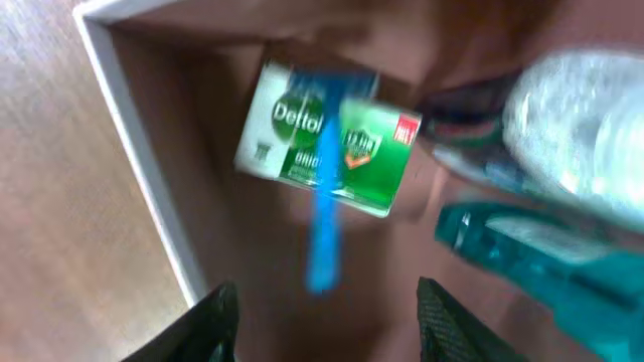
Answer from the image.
the green soap pack at pixel 351,151 forward distance from tips along the tool axis:
0.088 m
the green soap pack at pixel 351,151 lateral side relative to the gripper:
right
lateral correction for the teal bottle at pixel 544,255:
right
lens-to-teal bottle at pixel 544,255 distance:
0.118 m
vertical aim offset for the green soap pack at pixel 351,151, gripper frame:
0.014 m up
